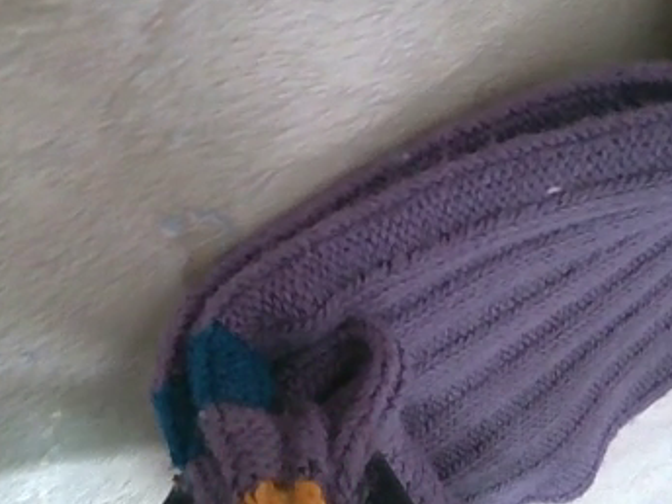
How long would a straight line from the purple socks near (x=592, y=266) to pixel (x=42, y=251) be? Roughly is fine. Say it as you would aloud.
eight centimetres

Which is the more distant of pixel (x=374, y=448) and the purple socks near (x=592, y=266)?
the purple socks near (x=592, y=266)

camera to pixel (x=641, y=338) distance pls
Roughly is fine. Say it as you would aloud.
fourteen centimetres

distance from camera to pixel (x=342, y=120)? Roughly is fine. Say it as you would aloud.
nine centimetres

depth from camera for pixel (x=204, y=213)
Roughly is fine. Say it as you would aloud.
eight centimetres

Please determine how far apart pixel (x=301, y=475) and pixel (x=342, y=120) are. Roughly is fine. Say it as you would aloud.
four centimetres

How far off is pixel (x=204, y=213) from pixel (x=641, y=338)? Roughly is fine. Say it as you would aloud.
nine centimetres

